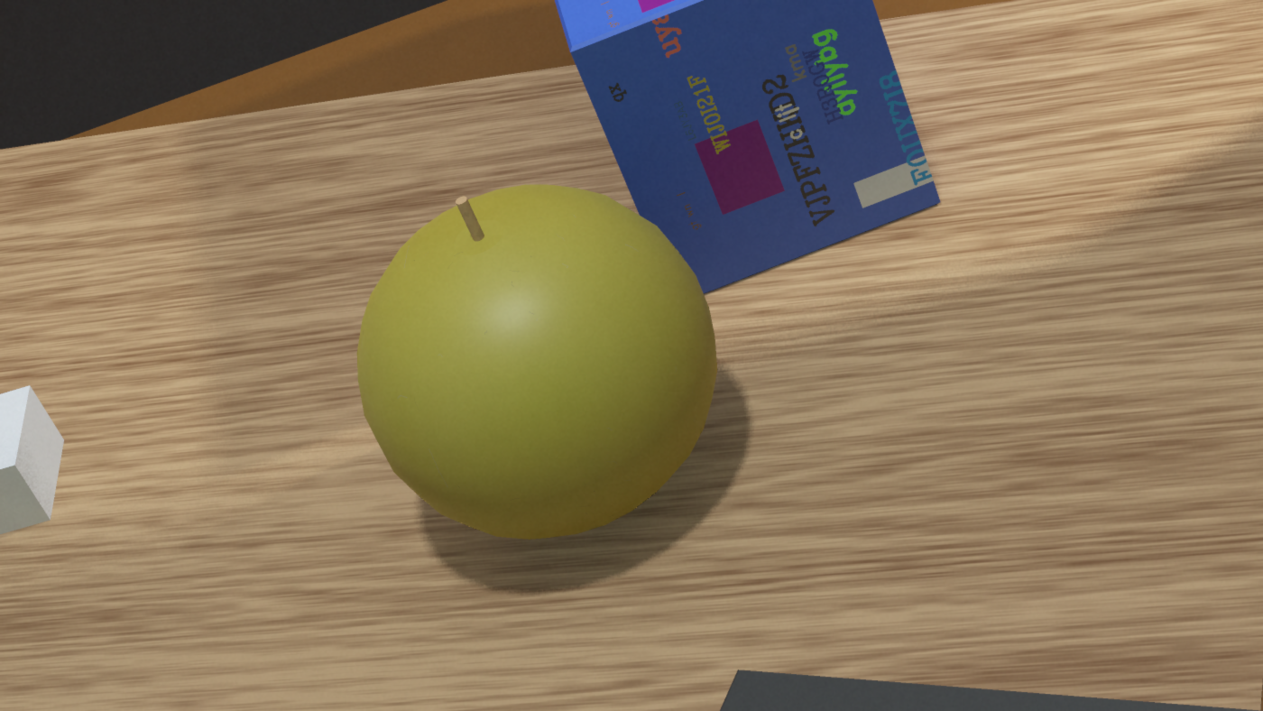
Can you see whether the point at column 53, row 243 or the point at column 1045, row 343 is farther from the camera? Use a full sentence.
Of the point at column 53, row 243 and the point at column 1045, row 343, the more distant from the viewpoint is the point at column 53, row 243.
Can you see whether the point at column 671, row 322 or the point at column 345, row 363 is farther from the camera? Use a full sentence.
Of the point at column 671, row 322 and the point at column 345, row 363, the more distant from the viewpoint is the point at column 345, row 363.
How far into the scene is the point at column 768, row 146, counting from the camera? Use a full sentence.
The range from the camera to the point at column 768, row 146 is 0.652 metres.
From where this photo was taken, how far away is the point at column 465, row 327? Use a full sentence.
Measured from the camera, the point at column 465, row 327 is 0.583 metres away.
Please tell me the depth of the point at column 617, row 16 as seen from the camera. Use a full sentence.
The point at column 617, row 16 appears at a camera distance of 0.631 metres.
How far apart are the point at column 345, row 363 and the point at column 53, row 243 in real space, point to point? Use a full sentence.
The point at column 53, row 243 lies at a distance from the point at column 345, row 363 of about 0.127 metres.
